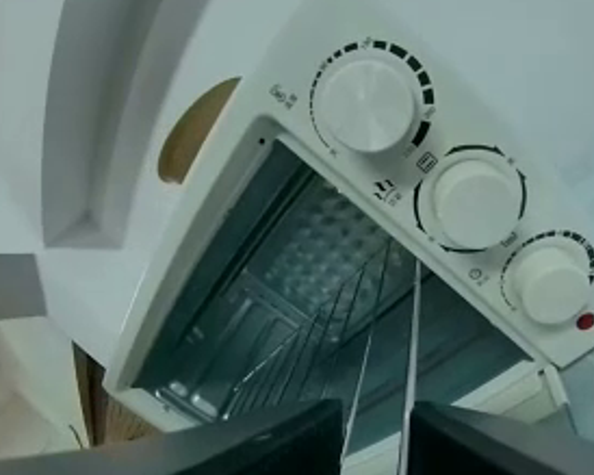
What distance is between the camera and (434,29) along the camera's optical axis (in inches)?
14.44

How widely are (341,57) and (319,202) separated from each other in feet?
0.974

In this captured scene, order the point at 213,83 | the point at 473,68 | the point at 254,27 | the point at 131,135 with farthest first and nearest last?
1. the point at 131,135
2. the point at 213,83
3. the point at 254,27
4. the point at 473,68

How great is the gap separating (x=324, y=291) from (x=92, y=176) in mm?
738

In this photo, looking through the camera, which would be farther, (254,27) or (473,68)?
(254,27)

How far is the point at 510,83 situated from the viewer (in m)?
0.352

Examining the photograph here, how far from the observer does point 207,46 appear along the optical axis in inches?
20.89

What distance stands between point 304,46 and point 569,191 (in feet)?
0.443

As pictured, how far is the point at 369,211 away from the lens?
0.156m

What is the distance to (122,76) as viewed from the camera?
0.641m

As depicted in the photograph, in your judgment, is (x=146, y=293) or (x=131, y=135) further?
(x=131, y=135)

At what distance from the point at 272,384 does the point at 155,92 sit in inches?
22.73

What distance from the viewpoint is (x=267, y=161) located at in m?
0.174

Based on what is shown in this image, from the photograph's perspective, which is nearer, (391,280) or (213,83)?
(391,280)

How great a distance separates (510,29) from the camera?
12.59 inches

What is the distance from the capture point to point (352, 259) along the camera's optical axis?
444mm

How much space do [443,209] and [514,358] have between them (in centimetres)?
14.3

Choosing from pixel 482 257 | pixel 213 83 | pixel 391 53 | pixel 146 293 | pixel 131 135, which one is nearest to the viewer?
pixel 391 53

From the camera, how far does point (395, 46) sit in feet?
0.377

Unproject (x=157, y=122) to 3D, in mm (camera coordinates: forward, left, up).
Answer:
(662, 293, 233)

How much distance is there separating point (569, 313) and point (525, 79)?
37.5 centimetres

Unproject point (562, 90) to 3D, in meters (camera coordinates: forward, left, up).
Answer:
(0.321, -0.341, 0.204)

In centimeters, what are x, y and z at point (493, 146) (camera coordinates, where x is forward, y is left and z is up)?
(11.7, -8.0, 3.9)
